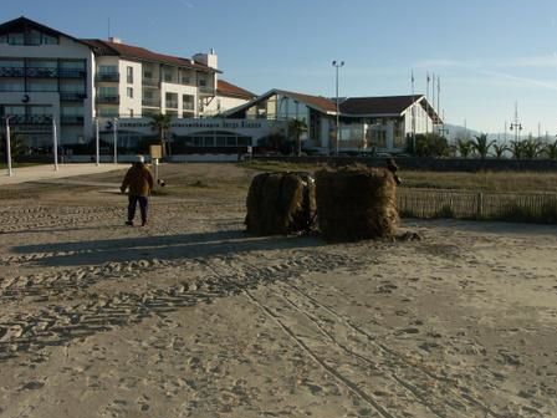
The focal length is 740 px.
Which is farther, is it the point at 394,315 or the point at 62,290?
the point at 62,290

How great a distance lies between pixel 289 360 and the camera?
6.59 meters

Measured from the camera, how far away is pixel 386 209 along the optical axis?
1457 cm

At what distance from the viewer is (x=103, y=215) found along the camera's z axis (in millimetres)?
19973

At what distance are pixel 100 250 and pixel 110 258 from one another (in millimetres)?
1000

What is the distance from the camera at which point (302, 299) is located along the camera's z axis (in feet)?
30.2

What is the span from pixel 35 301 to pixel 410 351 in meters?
4.79

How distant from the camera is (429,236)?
15.3m

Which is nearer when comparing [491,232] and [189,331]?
[189,331]

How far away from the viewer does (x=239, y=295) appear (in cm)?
945

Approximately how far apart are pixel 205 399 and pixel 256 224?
393 inches

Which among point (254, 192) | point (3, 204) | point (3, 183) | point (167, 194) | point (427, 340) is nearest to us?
point (427, 340)

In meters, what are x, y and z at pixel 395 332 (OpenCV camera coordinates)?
(1.20, 1.27, 7.50)

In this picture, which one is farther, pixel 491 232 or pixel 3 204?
pixel 3 204

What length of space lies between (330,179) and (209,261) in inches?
139

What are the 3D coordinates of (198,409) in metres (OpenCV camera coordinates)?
(-0.58, 1.45, 5.36)

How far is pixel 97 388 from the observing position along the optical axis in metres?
5.85

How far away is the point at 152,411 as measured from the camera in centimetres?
535

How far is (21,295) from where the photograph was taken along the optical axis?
9510 mm

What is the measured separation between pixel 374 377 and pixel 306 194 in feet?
31.7

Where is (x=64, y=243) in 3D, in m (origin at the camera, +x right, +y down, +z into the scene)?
(-4.13, 0.66, 14.53)

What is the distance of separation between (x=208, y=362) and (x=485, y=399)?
241 cm

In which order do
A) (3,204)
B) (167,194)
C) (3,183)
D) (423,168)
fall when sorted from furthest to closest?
1. (423,168)
2. (3,183)
3. (167,194)
4. (3,204)
